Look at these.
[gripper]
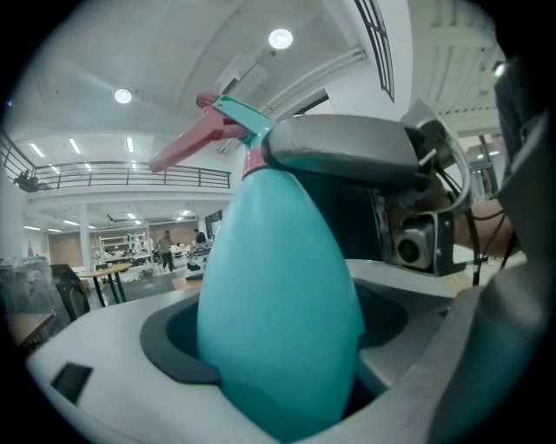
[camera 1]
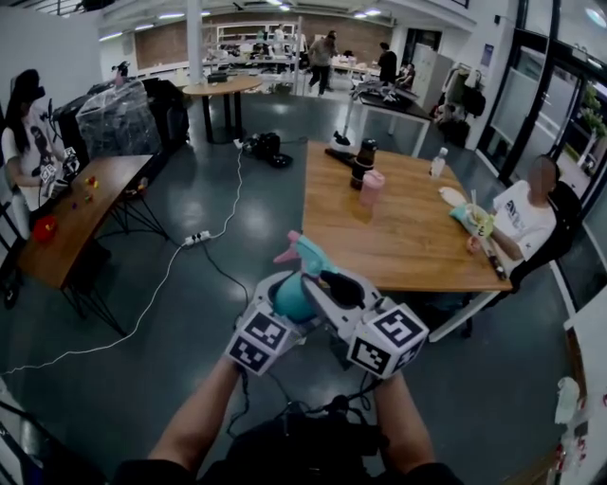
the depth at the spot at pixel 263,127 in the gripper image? 0.120m, roughly.
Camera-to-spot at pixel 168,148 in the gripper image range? Looks like 0.099m.
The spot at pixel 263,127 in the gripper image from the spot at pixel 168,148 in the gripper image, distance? Around 0.101m.
